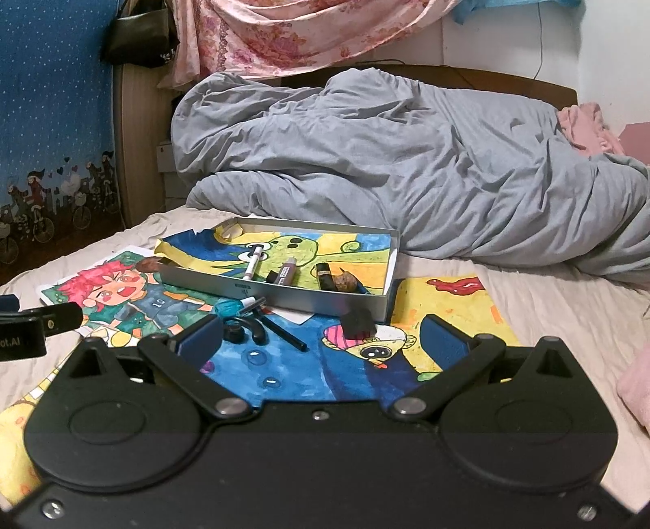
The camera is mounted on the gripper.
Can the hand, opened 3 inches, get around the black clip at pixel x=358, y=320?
Yes
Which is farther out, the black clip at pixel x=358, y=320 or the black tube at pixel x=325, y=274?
black tube
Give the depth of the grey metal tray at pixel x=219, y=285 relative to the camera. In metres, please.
0.387
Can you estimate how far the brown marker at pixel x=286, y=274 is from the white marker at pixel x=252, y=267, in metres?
0.068
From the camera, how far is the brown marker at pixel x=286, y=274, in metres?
0.418
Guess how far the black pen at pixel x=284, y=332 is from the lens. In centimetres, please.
32.2
